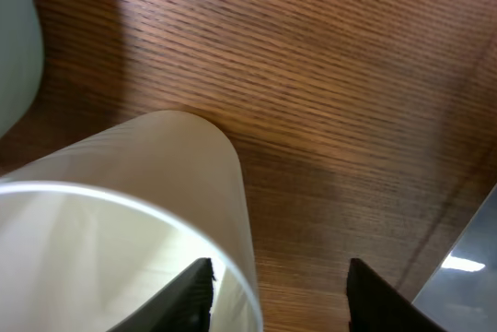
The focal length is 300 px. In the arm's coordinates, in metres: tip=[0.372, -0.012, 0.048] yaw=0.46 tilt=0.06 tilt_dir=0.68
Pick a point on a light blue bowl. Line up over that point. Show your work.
Light blue bowl: pixel (15, 40)
Going straight down, the gripper lands at: (274, 180)
Offset right in the image ≈ -0.090 m
Offset up in the image ≈ 0.067 m
Image right, in the arm's axes = (cos(yaw), sin(yaw)) = (cos(0.46), sin(0.46)) = (0.896, 0.444)
Image up, in the arm's axes = (-sin(yaw), cos(yaw)) = (-0.444, 0.896)
Move = offset right × image right + offset up × image up = -0.090 × (0.896, 0.444) + 0.067 × (-0.444, 0.896) = (-0.110, 0.020) m
Goal = tip + move = (0.372, -0.012) + (-0.110, 0.020) = (0.262, 0.008) m
Distance to move = √((-0.110)² + 0.020²) = 0.112 m
Lined up before the move (within 0.02 m)? 0.112 ≥ 0.02, so no
